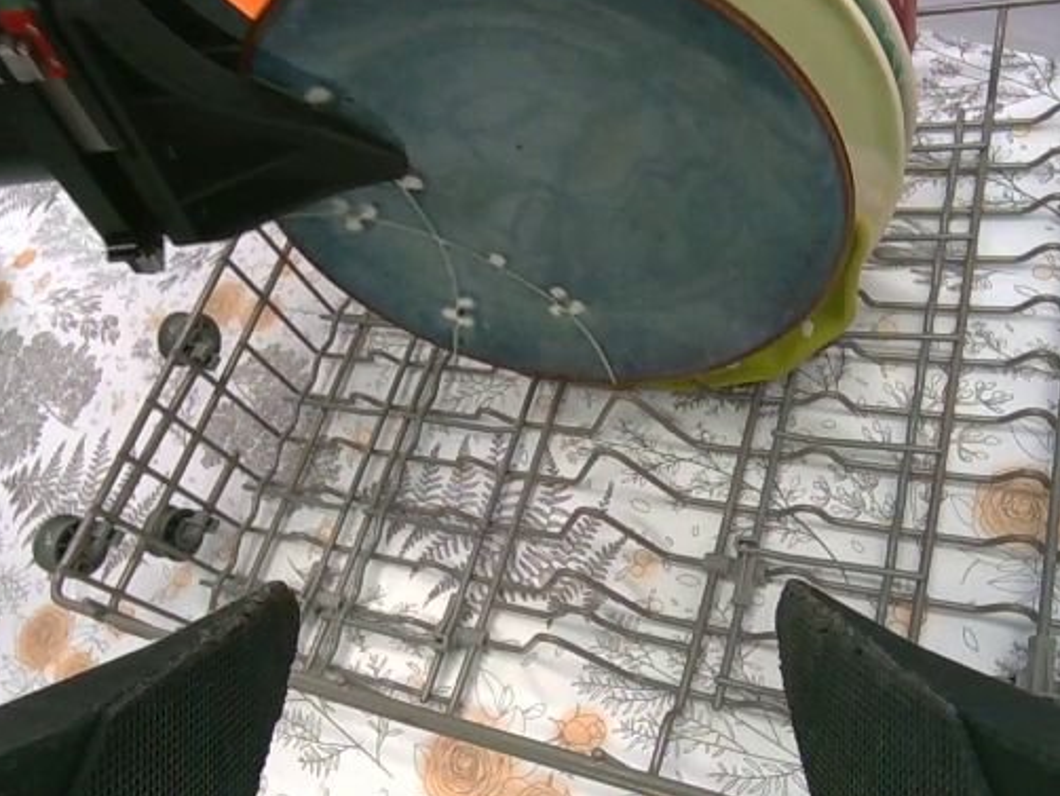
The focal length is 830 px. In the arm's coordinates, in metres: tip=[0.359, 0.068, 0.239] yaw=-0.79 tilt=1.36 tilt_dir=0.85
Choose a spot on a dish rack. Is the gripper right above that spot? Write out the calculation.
Dish rack: pixel (985, 471)
Going straight down, the gripper lands at: (707, 779)
Offset right in the image ~ 0.129 m
Offset up in the image ~ 0.119 m
Image right, in the arm's axes = (cos(yaw), sin(yaw)) = (cos(-0.79), sin(-0.79)) = (0.704, -0.710)
Image up, in the arm's axes = (-sin(yaw), cos(yaw)) = (0.710, 0.704)
Move = offset right * image right + offset up * image up = 0.129 * (0.704, -0.710) + 0.119 * (0.710, 0.704) = (0.175, -0.008) m
Target = tip + move = (0.359, 0.068) + (0.175, -0.008) = (0.534, 0.060) m
Distance to move = sqrt(0.175**2 + (-0.008)**2) = 0.175 m
Lined up (within 0.02 m)? 0.175 >= 0.02, so no
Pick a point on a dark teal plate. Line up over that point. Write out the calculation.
Dark teal plate: pixel (621, 210)
Going straight down, the gripper lands at: (707, 779)
Offset right in the image ~ 0.006 m, after correcting for the viewing angle (in raw pixels, the point is left of the landing spot)
Offset up in the image ~ 0.166 m
Image right, in the arm's axes = (cos(yaw), sin(yaw)) = (cos(-0.79), sin(-0.79)) = (0.704, -0.710)
Image up, in the arm's axes = (-sin(yaw), cos(yaw)) = (0.710, 0.704)
Move = offset right * image right + offset up * image up = 0.006 * (0.704, -0.710) + 0.166 * (0.710, 0.704) = (0.122, 0.113) m
Target = tip + move = (0.359, 0.068) + (0.122, 0.113) = (0.481, 0.181) m
Distance to move = sqrt(0.122**2 + 0.113**2) = 0.166 m
Lined up before moving (within 0.02 m)? 0.166 >= 0.02, so no
